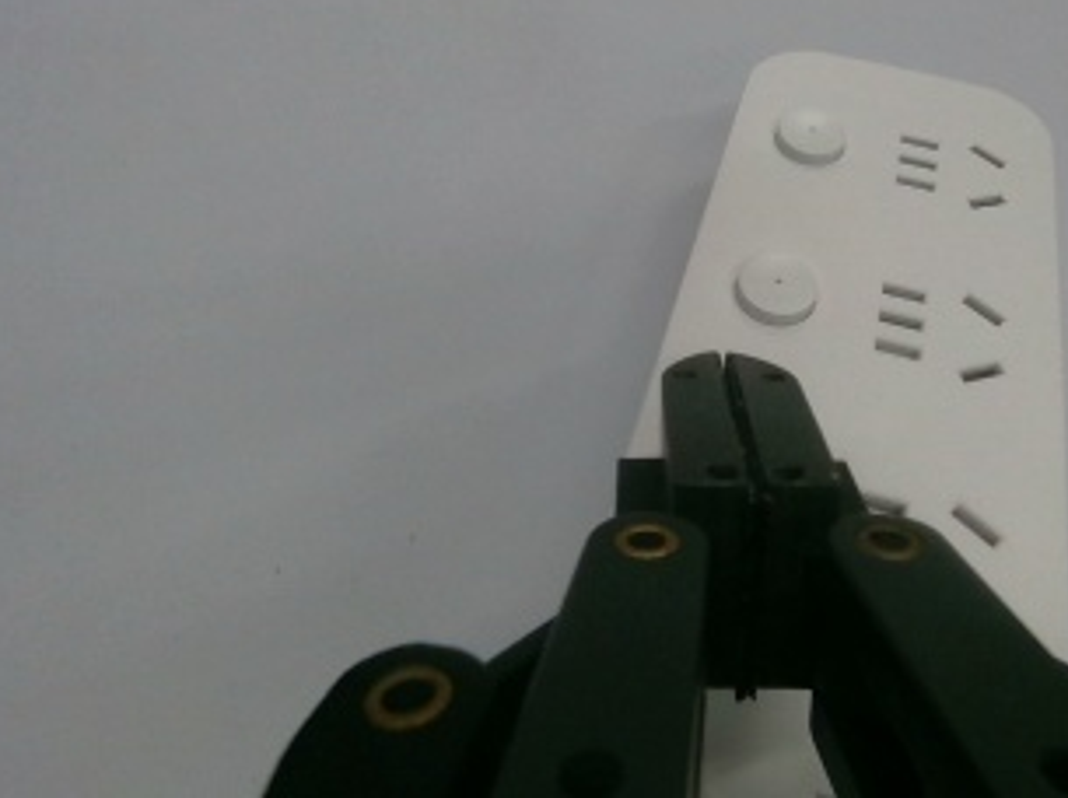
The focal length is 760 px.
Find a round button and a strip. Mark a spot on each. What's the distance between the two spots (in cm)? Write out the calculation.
Round button: pixel (775, 288), depth ≈ 13.1 cm
Strip: pixel (880, 334), depth ≈ 12.9 cm
Gap in the image plane ≈ 1.9 cm
Depth gap = 13.1 - 12.9 = 0.2 cm
Distance = sqrt(gap in the image plane^2 + depth gap^2) = sqrt(1.9^2 + 0.2^2) = 1.9 cm
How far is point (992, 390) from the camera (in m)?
0.12
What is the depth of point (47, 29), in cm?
21.1
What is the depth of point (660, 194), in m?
0.19
